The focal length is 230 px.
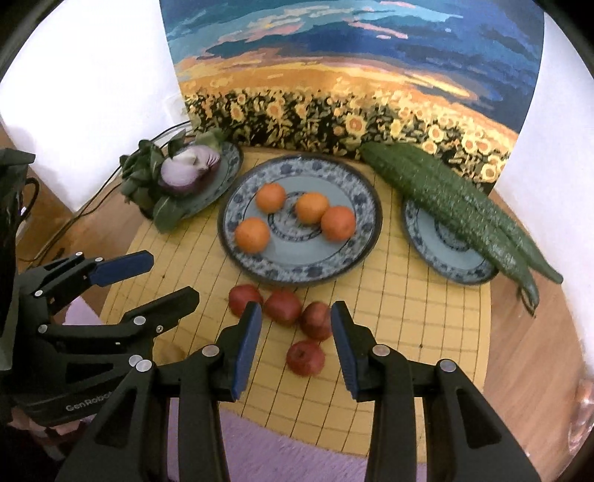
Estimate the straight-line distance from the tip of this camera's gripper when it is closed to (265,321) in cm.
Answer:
8.6

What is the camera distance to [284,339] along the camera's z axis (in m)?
0.194

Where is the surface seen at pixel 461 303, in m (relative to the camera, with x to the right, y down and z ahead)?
(0.169, 0.057, 0.187)

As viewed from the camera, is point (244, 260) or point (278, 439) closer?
point (278, 439)

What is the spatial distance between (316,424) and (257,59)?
1.307ft

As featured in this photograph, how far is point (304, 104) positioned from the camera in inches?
9.86

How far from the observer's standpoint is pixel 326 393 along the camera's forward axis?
0.546 ft

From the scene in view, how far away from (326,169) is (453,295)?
0.209 m

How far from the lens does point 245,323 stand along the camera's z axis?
9.5cm

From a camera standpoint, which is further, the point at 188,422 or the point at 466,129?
the point at 466,129

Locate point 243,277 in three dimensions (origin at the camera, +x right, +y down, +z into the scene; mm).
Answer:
(-55, 29, 226)

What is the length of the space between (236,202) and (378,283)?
0.181 m

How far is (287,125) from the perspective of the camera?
28.6cm

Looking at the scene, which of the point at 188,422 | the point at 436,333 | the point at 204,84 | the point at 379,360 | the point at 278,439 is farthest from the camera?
the point at 204,84

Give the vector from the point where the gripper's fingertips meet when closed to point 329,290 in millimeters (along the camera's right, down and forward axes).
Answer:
(28, 3, 82)

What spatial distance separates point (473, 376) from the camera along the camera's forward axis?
0.148 metres

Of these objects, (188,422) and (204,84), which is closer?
(188,422)

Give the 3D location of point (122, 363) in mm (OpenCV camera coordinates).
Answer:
(-70, 46, 63)

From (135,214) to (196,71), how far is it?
243mm

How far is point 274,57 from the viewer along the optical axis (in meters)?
0.203

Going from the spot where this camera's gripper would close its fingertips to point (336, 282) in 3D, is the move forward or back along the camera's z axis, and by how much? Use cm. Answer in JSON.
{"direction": "forward", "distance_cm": 8.5}

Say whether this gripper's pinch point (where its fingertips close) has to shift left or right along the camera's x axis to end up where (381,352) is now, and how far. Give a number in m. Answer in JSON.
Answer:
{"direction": "right", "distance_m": 0.030}

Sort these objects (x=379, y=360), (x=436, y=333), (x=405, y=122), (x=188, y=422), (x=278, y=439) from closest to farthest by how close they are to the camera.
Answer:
(x=188, y=422)
(x=379, y=360)
(x=278, y=439)
(x=436, y=333)
(x=405, y=122)

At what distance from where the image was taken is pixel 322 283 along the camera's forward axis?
19.7 cm

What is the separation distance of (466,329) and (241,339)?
0.717ft

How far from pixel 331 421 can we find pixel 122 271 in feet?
0.691

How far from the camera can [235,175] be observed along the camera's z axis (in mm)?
274
